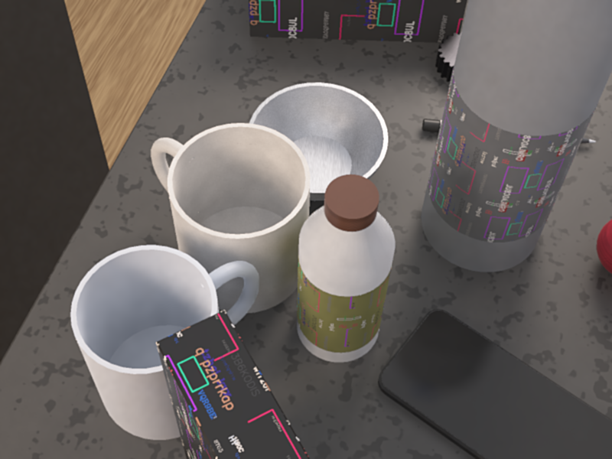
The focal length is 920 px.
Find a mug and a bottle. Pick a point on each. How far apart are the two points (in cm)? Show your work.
Mug: at (239, 200), depth ≈ 67.2 cm
Bottle: at (343, 271), depth ≈ 52.3 cm
Difference across the image ≈ 8.4 cm
Depth difference = 67.2 − 52.3 = 14.9 cm
Distance = √(difference across the image² + depth difference²) = √(8.4² + 14.9²) = 17.1 cm
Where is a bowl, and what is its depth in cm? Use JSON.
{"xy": [327, 130], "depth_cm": 71.7}
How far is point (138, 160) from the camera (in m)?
0.706
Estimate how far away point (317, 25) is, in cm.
76.7
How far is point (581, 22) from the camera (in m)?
0.459
